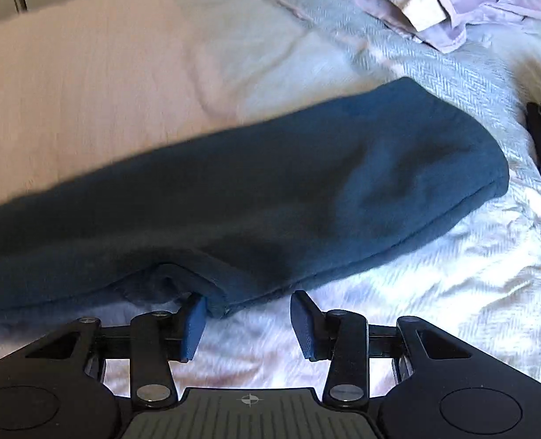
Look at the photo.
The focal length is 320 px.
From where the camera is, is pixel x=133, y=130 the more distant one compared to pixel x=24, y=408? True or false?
true
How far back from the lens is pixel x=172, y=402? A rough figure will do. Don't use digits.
two inches
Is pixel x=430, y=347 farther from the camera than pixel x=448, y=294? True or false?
false
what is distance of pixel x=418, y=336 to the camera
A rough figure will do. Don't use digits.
three inches
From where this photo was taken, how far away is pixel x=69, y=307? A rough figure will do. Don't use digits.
six inches
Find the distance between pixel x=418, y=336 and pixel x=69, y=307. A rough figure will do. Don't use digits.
seven inches
